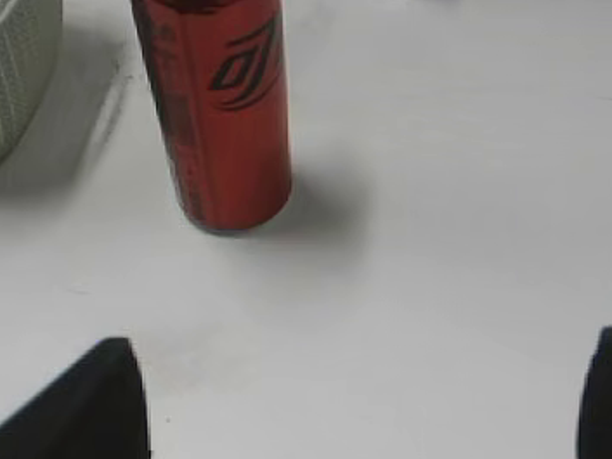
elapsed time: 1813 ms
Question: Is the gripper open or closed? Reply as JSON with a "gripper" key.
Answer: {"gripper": "open"}

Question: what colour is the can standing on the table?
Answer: The can is red.

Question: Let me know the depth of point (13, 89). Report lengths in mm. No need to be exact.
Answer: Approx. 378 millimeters.

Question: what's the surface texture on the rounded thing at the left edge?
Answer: Fine woven or mesh-like texture

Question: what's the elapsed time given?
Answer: The elapsed time is 1813 ms.

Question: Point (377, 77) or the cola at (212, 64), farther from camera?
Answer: Point (377, 77).

